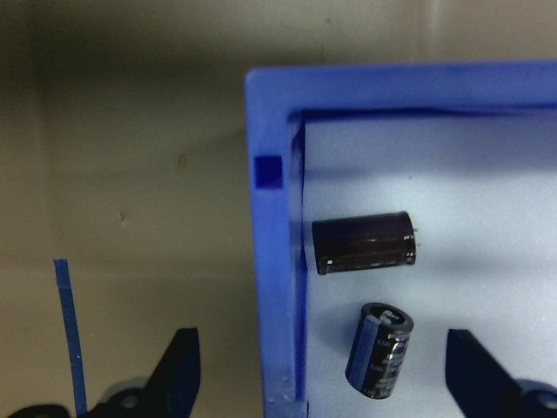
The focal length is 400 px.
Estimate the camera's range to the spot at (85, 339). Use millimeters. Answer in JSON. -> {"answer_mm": 293}
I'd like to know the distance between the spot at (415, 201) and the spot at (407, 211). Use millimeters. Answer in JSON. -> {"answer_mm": 7}
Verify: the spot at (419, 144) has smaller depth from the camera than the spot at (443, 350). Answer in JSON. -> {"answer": true}
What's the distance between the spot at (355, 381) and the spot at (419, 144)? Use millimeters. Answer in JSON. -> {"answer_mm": 139}
